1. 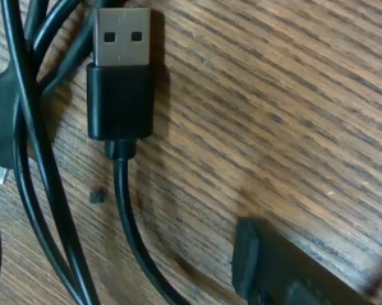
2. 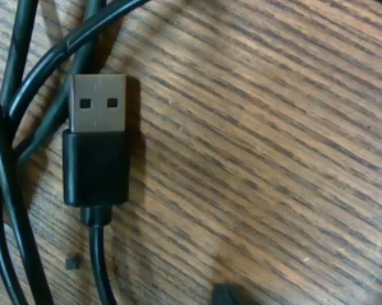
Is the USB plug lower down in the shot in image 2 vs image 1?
yes
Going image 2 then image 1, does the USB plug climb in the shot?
yes
